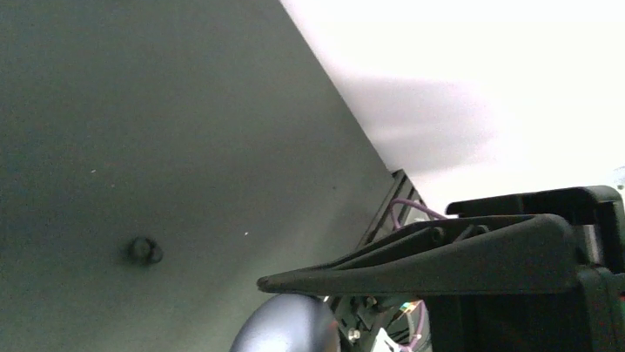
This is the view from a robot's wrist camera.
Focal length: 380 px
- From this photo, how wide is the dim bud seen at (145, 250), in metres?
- about 0.026 metres
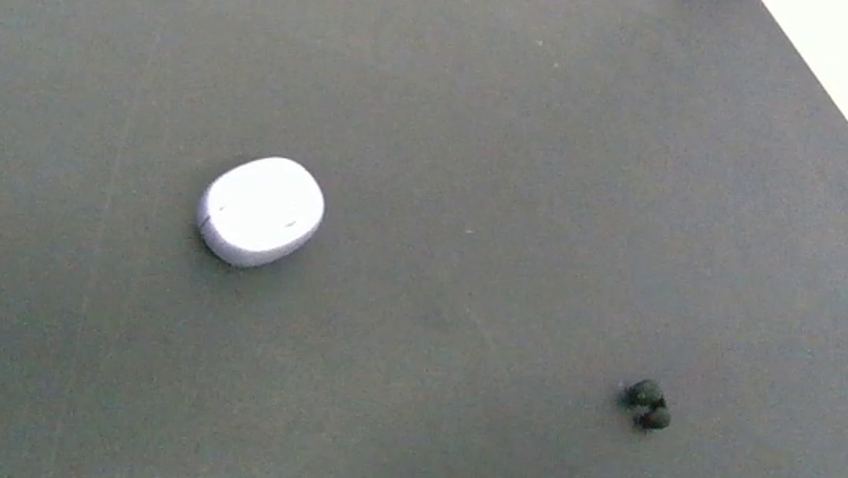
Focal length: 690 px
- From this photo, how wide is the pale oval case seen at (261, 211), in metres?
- about 0.062 metres
